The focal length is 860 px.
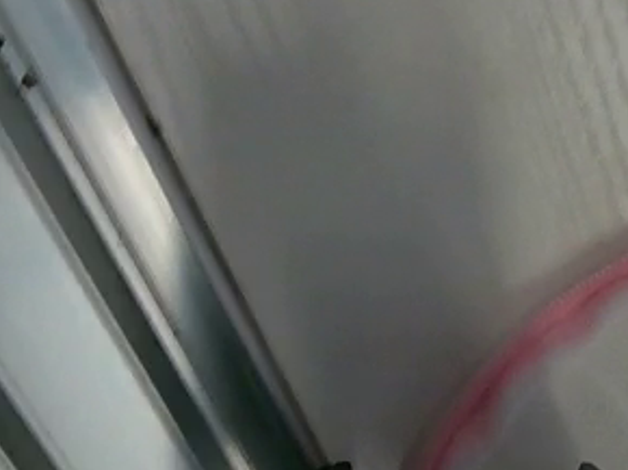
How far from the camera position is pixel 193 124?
0.440 feet

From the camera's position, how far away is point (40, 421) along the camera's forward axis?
5.94 inches

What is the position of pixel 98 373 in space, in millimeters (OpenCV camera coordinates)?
(-35, 23, 147)

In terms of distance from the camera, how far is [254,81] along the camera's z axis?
0.431 ft

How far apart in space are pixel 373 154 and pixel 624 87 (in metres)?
0.039

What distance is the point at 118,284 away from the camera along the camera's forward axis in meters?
0.142

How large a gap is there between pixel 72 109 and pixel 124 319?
0.033m

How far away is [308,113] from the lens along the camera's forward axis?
0.433 feet

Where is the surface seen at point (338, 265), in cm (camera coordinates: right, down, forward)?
(0.4, 0.5, 13.9)

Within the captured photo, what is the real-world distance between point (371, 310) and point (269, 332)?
0.017 m

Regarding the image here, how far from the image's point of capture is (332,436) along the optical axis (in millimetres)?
148

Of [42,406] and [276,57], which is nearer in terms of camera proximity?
[276,57]

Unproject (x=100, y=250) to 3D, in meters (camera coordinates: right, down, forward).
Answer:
(-0.033, 0.003, 0.140)

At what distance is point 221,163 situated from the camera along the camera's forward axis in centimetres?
13.6

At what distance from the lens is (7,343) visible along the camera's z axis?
5.78 inches

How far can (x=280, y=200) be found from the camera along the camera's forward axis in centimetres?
13.6

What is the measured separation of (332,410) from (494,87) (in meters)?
0.060

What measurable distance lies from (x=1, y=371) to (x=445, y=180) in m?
0.079

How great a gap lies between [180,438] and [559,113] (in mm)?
84
